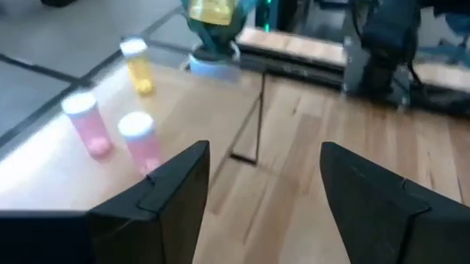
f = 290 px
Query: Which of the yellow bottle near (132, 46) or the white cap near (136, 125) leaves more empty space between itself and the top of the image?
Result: The white cap.
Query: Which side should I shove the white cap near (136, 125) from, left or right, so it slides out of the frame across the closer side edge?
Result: Right.
